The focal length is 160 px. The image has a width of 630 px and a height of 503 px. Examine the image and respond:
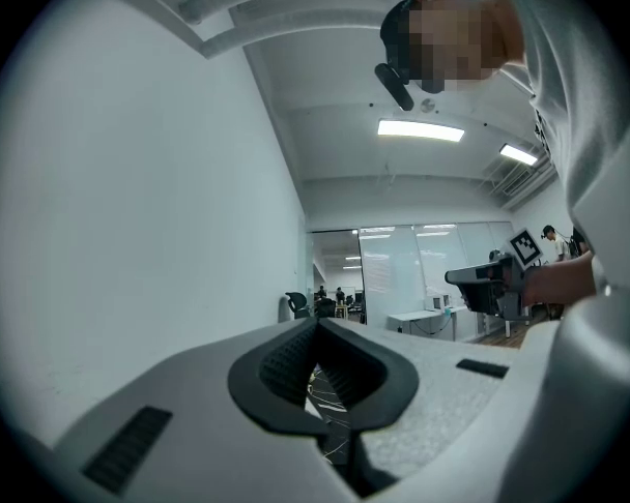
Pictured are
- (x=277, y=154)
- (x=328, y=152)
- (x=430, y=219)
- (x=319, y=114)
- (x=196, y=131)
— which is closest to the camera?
(x=196, y=131)

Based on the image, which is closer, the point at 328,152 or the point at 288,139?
the point at 288,139

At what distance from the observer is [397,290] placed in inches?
97.28

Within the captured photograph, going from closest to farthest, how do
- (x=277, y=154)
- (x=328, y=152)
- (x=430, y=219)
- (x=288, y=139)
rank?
(x=277, y=154) → (x=288, y=139) → (x=328, y=152) → (x=430, y=219)

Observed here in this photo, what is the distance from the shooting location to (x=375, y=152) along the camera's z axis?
90.00 inches

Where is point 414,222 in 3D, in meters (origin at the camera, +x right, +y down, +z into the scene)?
(1.942, -0.565, 2.691)

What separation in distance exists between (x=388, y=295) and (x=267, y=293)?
2169 mm

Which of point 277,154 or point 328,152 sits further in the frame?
point 328,152

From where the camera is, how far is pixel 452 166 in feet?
7.636

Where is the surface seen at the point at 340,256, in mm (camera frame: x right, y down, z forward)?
(544, 102, 3319)

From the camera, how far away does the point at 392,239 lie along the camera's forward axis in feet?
8.845

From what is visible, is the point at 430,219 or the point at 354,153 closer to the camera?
the point at 354,153

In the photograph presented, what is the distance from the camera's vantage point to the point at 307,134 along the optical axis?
1981mm

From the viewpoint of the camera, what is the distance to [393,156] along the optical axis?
2335 mm

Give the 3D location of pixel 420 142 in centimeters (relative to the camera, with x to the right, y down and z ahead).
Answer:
(175.2, -181.7, 196.3)

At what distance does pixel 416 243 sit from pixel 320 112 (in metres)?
2.685

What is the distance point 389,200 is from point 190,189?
3174mm

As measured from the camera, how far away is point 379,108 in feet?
4.981

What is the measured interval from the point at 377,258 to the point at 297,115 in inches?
100.93

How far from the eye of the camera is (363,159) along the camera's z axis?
2452mm

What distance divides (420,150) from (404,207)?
1114mm

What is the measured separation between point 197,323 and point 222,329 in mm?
142

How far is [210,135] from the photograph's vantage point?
0.479 metres
